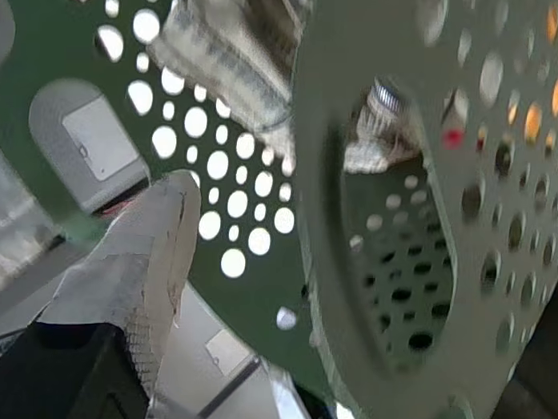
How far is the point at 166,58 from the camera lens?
0.360m

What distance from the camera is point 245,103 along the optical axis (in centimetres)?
38.1

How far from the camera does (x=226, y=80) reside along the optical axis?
368 millimetres

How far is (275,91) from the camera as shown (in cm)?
36.9

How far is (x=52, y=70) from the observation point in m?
0.338

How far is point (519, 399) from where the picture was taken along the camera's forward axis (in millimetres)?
387

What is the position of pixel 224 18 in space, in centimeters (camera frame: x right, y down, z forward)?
(-3.4, -12.5, 34.5)

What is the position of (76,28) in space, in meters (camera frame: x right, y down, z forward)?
(-0.123, -0.112, 0.337)

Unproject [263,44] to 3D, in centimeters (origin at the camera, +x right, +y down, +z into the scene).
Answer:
(-0.9, -11.2, 35.5)

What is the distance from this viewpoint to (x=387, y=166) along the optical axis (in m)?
0.489

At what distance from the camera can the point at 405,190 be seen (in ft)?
1.571

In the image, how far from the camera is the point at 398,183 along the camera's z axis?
0.488 meters
